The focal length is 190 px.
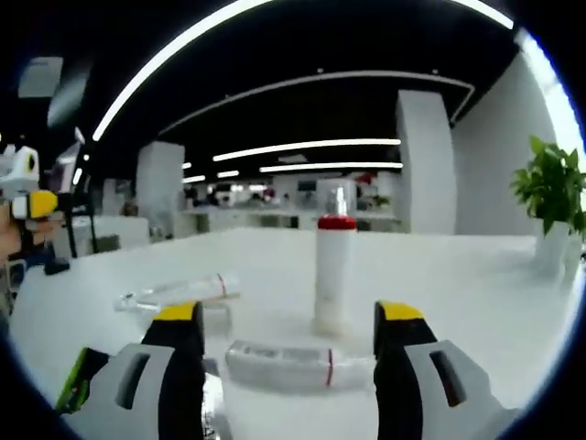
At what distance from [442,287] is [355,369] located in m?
0.264

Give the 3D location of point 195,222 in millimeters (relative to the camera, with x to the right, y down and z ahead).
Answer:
(-1824, 39, 3438)

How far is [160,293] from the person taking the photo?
9.29 inches

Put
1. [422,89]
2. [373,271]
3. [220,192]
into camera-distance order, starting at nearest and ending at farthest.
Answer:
[373,271]
[422,89]
[220,192]

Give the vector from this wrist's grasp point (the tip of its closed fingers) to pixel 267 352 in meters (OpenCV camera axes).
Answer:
(-0.029, 0.051, 0.002)

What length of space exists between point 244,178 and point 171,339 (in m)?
4.859

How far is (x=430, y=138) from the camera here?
79.57 inches

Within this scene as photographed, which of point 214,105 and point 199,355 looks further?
point 214,105

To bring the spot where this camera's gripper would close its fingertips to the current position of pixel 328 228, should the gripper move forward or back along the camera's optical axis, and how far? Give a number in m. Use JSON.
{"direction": "forward", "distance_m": 0.050}

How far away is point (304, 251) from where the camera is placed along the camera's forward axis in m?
0.618

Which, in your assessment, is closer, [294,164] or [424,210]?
[424,210]

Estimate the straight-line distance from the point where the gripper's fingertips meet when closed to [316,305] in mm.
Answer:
74

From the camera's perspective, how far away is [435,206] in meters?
2.061

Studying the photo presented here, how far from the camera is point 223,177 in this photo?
185.32 inches

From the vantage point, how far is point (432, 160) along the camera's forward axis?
2.043 metres

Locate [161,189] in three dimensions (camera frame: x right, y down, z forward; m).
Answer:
(-2.688, -0.648, 3.392)

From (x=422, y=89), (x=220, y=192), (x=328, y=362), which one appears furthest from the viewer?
(x=220, y=192)

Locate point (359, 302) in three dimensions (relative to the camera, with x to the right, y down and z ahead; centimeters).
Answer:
(10.5, 12.6, 26.5)

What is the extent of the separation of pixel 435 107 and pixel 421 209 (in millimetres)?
1603

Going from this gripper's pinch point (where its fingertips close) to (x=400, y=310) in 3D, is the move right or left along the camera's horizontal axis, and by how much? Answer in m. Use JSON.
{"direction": "right", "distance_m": 0.049}

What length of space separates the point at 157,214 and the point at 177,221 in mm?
530

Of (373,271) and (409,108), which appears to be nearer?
(373,271)

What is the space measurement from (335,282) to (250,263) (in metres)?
0.343

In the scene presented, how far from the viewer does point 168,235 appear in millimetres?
3425

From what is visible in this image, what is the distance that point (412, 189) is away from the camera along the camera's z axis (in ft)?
7.172

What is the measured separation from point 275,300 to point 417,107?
3.114 meters

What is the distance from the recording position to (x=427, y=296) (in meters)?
0.248
